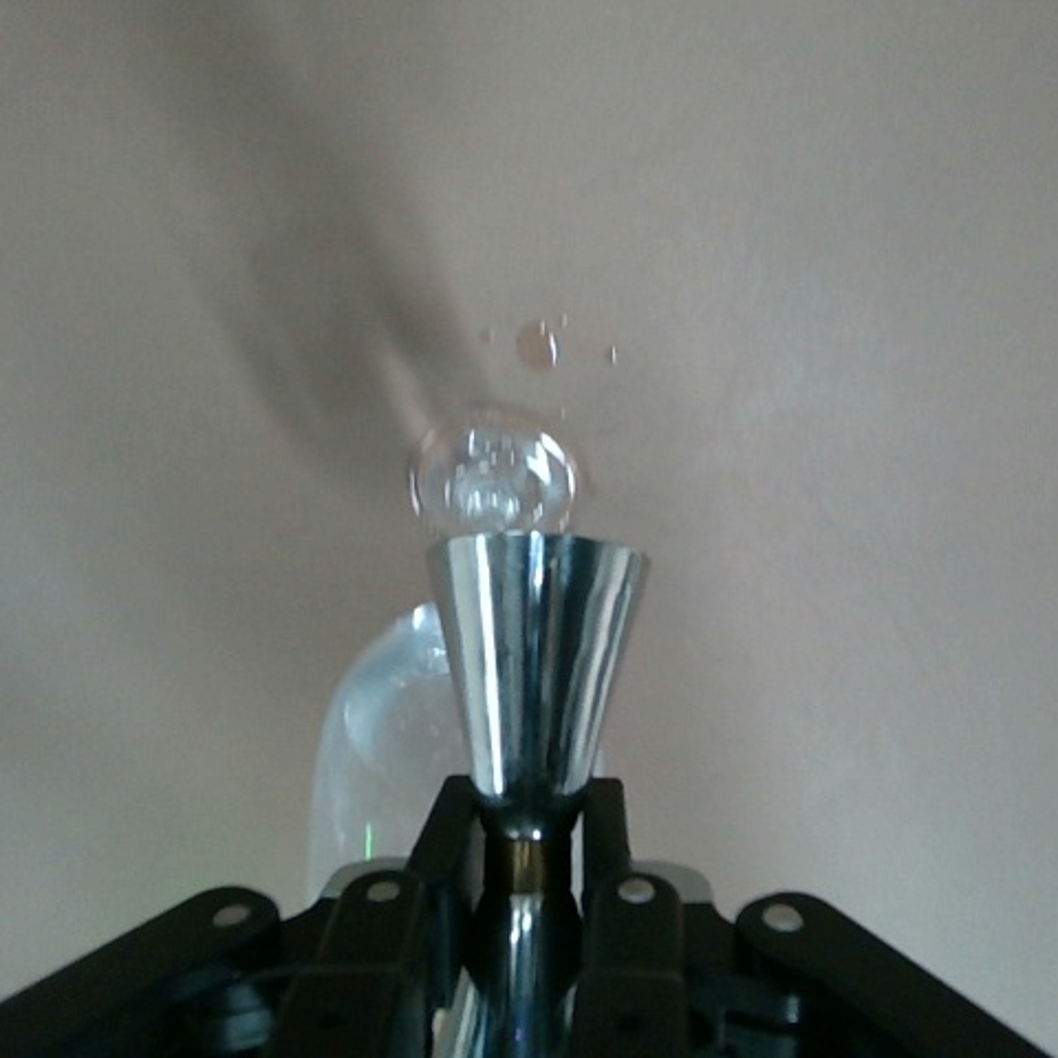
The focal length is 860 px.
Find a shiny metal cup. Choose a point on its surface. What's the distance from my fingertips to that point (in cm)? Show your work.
Where the fingertips would meet: pixel (531, 861), depth ≈ 16.4 cm
Shiny metal cup: pixel (536, 607), depth ≈ 14.1 cm
Ahead = object depth − fingertip depth = 14.1 − 16.4 = -2.3 cm
Right of the fingertips ≈ 0.2 cm
Down from the fingertips ≈ -5.1 cm
Total distance = √(ahead² + right² + down²) = √((-2.3)² + 0.2² + (-5.1)²) = 5.6 cm
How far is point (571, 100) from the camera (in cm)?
26.9
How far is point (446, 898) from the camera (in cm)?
12.5
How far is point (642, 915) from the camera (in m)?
0.112
